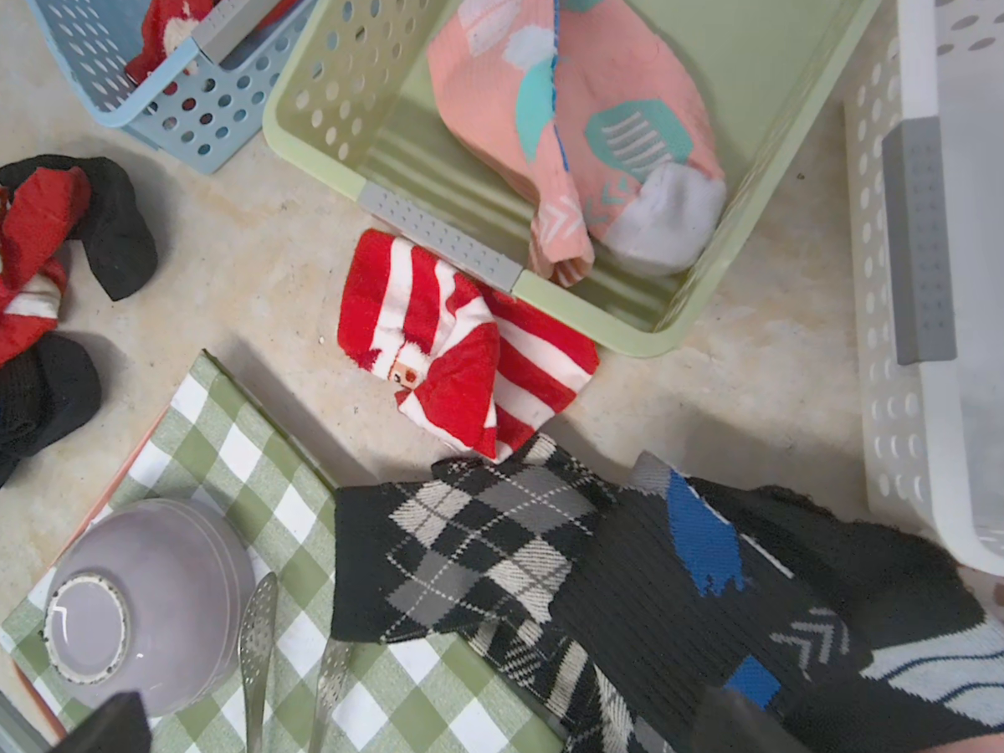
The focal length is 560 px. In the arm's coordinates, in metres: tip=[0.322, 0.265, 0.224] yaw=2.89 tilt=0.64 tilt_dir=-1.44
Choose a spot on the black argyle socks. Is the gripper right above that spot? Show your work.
Black argyle socks: pixel (468, 545)
Going straight down, the gripper lands at: (528, 549)
Gap right in the picture ~ -0.027 m
Gap up in the picture ~ 0.000 m
Picture right, in the arm's axes = (cos(yaw), sin(yaw)) = (cos(2.89), sin(2.89)) = (-0.969, 0.249)
Picture up, in the arm's axes = (-sin(yaw), cos(yaw)) = (-0.249, -0.969)
Move = gap right * picture right + gap up * picture up = -0.027 * (-0.969, 0.249) + 0.000 * (-0.249, -0.969) = (0.026, -0.007) m
New position = tip + move = (0.322, 0.265) + (0.026, -0.007) = (0.348, 0.258) m
Length of the move = sqrt(0.026**2 + (-0.007)**2) = 0.027 m
Lined up (within 0.02 m)? 0.027 >= 0.02, so no
